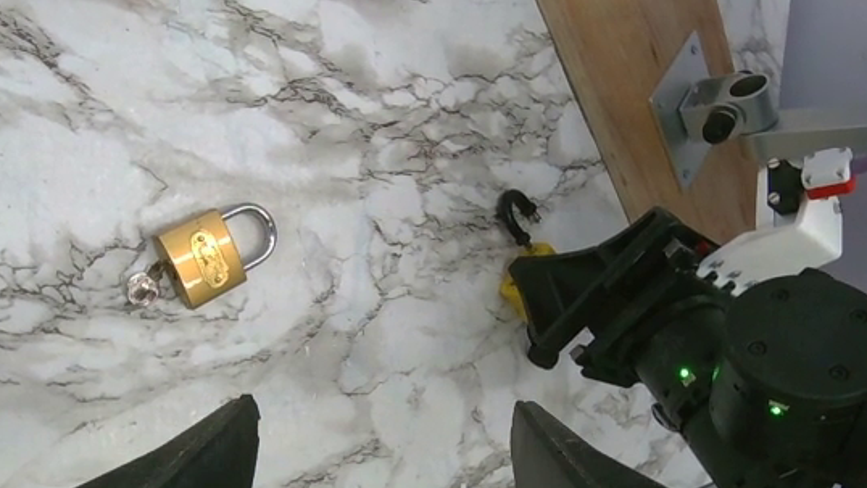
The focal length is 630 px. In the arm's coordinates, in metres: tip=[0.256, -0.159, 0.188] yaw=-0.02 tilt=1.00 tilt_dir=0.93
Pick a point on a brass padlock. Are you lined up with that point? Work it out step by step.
Brass padlock: pixel (202, 263)
Where the gripper would land, going straight down: (130, 344)
Error right in the picture ≈ 0.027 m
Error up in the picture ≈ 0.036 m
Picture right, in the arm's axes = (cos(yaw), sin(yaw)) = (cos(-0.02), sin(-0.02)) = (1.000, -0.020)
Picture up, in the arm's axes = (-sin(yaw), cos(yaw)) = (0.020, 1.000)
Move = error right · picture right + error up · picture up = 0.027 · (1.000, -0.020) + 0.036 · (0.020, 1.000) = (0.028, 0.035) m
New position = tip + move = (0.256, -0.159) + (0.028, 0.035) = (0.284, -0.124) m
Length of the move = √(0.028² + 0.035²) = 0.045 m
Lined up (within 0.02 m)? 0.045 ≥ 0.02, so no
